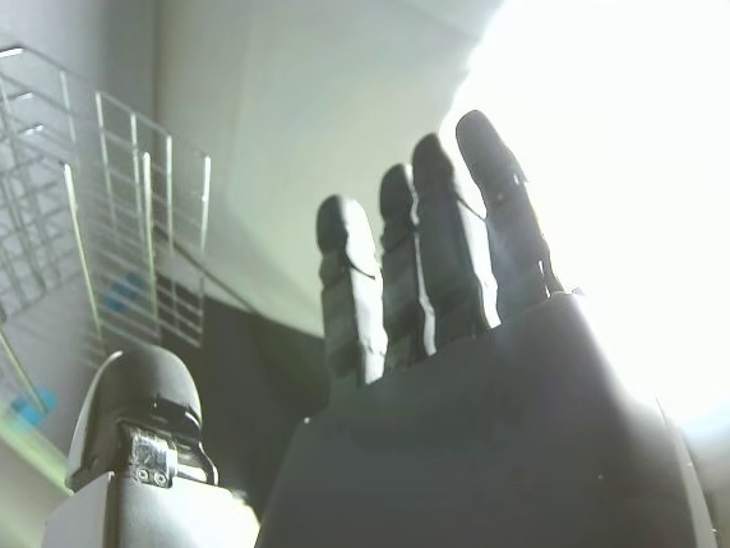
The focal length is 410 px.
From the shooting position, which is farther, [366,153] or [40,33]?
[366,153]

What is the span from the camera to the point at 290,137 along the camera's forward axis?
390 millimetres

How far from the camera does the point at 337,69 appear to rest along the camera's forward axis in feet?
1.139

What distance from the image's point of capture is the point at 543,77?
1.020 feet

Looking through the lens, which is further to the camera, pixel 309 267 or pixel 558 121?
pixel 309 267

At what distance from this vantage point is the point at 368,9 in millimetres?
318

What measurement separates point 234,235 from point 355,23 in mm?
254

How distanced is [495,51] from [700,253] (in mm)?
260

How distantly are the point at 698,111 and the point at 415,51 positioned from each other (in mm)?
219

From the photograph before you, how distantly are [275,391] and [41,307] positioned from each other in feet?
0.883

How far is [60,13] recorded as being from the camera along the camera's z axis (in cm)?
28.1

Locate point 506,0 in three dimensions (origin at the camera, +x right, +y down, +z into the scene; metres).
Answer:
(0.101, -0.195, 0.292)

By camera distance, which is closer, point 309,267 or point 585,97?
point 585,97

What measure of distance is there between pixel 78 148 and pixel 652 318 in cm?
54.8

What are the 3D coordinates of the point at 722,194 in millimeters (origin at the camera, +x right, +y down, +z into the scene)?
(297, -66, 320)

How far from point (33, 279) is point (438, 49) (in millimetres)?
377

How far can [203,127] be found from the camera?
1.325ft

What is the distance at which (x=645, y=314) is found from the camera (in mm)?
410

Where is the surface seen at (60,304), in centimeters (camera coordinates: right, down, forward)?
(-27.9, 2.8, 40.0)

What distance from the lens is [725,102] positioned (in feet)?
0.927

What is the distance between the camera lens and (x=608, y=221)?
1.189ft
